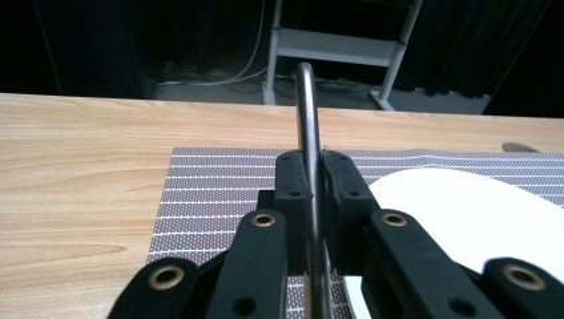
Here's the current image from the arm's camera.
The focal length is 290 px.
Given the plate near (464, 212) and the point at (272, 93), the farther one from the lens is the point at (272, 93).
Given the point at (31, 238) and the point at (51, 47), the farther one from the lens is the point at (51, 47).
Given the point at (334, 295) and the point at (319, 93), the farther one from the lens is the point at (319, 93).
Given the point at (423, 92) and the point at (127, 57), the farther one from the lens is the point at (423, 92).
The plate near (464, 212) and the point at (127, 57) are 1.256 m apart.
